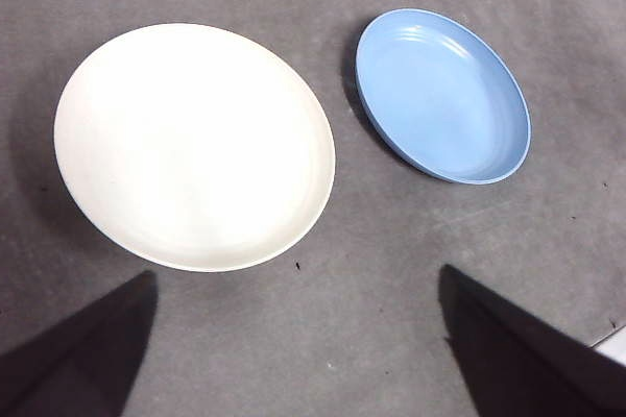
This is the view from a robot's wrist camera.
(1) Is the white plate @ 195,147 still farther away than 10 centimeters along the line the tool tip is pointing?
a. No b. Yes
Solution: b. Yes
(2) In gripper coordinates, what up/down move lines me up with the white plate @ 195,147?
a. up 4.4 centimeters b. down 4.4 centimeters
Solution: b. down 4.4 centimeters
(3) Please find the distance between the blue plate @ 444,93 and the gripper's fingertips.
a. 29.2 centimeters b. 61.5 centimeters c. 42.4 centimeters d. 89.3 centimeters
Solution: c. 42.4 centimeters
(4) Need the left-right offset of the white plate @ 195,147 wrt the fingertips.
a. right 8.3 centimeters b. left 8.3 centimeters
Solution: b. left 8.3 centimeters
